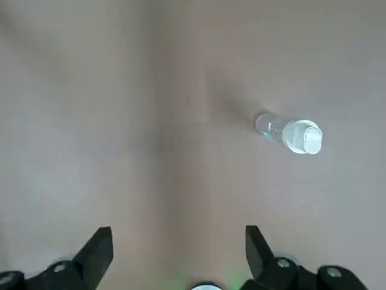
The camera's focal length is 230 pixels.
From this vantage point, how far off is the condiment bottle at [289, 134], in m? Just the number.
0.411
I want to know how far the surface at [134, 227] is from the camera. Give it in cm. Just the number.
68.9
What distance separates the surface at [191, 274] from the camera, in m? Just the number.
0.714
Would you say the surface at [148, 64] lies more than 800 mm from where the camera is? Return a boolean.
False
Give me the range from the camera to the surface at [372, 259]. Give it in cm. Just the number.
69.1
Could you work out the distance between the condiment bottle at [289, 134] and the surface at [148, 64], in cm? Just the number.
39.2
